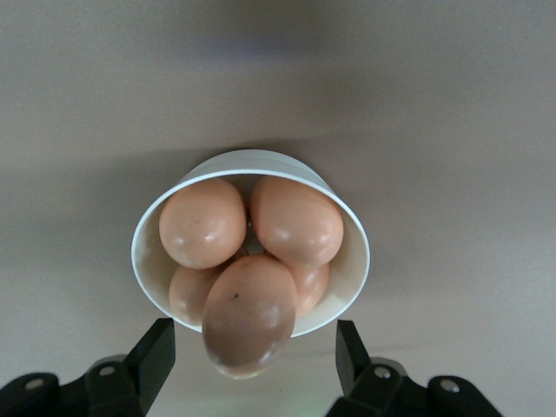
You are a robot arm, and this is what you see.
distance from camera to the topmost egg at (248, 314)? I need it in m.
The depth is 0.142m.
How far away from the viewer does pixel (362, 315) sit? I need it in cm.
The depth is 27.0cm.
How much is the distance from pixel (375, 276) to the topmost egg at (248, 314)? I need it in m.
Somewhere around 0.132m.
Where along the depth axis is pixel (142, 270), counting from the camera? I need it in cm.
Maybe 17.5cm.
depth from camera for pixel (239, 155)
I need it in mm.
Its depth is about 167mm.
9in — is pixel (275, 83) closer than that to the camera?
yes
